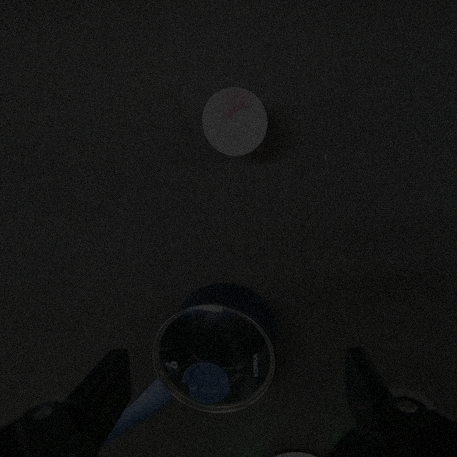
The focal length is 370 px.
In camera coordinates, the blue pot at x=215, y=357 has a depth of 49.4 cm.
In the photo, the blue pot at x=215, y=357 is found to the left of the gripper.
